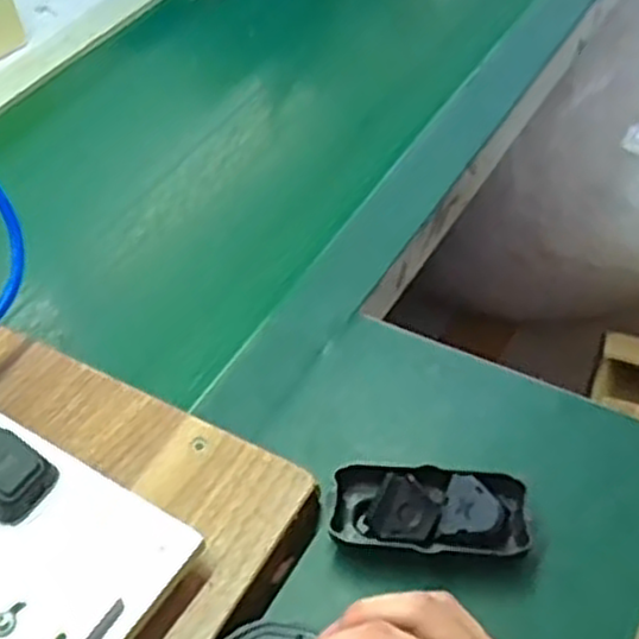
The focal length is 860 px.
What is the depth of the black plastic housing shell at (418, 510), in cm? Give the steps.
Opposite edges: (333, 507), (525, 515)
Physical size ≈ 11.0 cm
Apparent size = √((525 - 333)² + (515 - 507)²) = 192 px
Distance from the camera = focal length · physical size / apparent size = 860 · 11.0 / 192 = 49.3 cm
